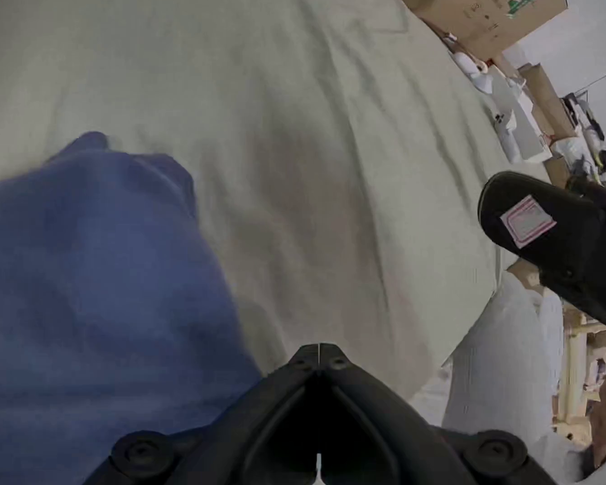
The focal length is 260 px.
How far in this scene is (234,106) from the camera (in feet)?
0.49

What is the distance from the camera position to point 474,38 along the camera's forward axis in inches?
21.53

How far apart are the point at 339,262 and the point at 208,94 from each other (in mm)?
137

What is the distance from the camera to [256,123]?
0.500 feet

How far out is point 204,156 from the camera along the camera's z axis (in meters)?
0.13

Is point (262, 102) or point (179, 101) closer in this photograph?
point (179, 101)

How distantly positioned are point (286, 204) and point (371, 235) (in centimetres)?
6.2

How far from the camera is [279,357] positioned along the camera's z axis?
4.97 inches

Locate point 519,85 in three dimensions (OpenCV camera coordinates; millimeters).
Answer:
(627, -466, 477)

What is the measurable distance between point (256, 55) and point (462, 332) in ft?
0.99

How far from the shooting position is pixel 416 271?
7.19 inches

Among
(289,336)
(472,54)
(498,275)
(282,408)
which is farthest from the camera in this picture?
(472,54)

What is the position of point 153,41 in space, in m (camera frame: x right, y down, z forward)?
(-0.115, -0.149, 0.133)

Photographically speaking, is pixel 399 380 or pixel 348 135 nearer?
pixel 399 380

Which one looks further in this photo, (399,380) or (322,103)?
(322,103)

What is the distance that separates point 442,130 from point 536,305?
27.1 centimetres

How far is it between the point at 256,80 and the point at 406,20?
0.47 meters

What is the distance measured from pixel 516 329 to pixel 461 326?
0.354 feet

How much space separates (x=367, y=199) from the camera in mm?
176

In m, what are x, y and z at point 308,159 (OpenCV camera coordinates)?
(0.003, -0.054, 0.162)

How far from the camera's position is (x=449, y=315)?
0.641 ft

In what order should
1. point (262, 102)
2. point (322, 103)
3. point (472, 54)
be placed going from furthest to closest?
1. point (472, 54)
2. point (322, 103)
3. point (262, 102)

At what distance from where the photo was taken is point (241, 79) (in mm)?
156
